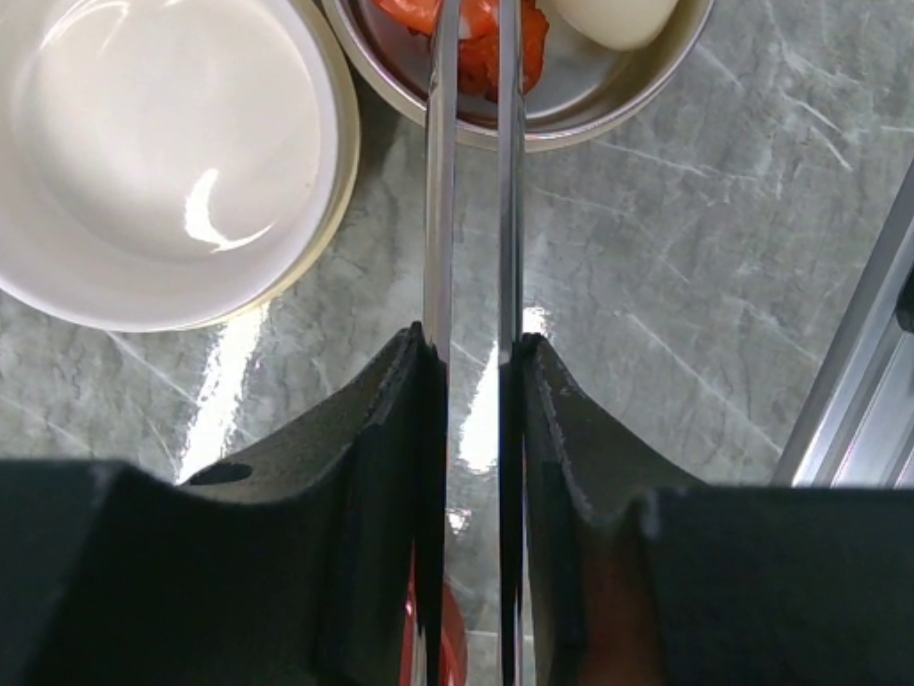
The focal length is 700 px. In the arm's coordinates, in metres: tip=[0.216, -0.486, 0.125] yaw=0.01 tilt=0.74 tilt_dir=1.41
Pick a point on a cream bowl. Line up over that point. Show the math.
Cream bowl: pixel (148, 127)
Going straight down, the gripper lands at: (447, 266)
Gap right in the image ≈ -0.097 m
Gap up in the image ≈ 0.049 m
Image right, in the arm's axes = (cos(yaw), sin(yaw)) = (cos(0.01), sin(0.01)) = (1.000, 0.010)
Image up, in the arm's axes = (-sin(yaw), cos(yaw)) = (-0.010, 1.000)
Move = gap right · image right + gap up · image up = -0.097 · (1.000, 0.010) + 0.049 · (-0.010, 1.000) = (-0.097, 0.048) m
Goal = tip + move = (0.216, -0.486) + (-0.097, 0.048) = (0.119, -0.438) m
Distance to move = √((-0.097)² + 0.048²) = 0.108 m
Lined up before moving (within 0.02 m)? 0.108 ≥ 0.02, so no
